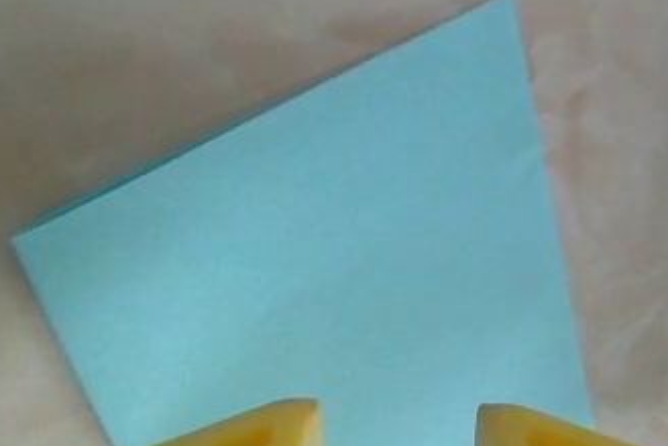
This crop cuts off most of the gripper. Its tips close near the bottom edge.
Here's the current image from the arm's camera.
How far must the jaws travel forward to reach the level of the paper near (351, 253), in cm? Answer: The axial distance from the jaws to the paper is 5.0 centimeters.
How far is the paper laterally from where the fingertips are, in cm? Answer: Seen from the wrist camera, the paper is offset from the fingertips by 0.9 centimeters to the left.
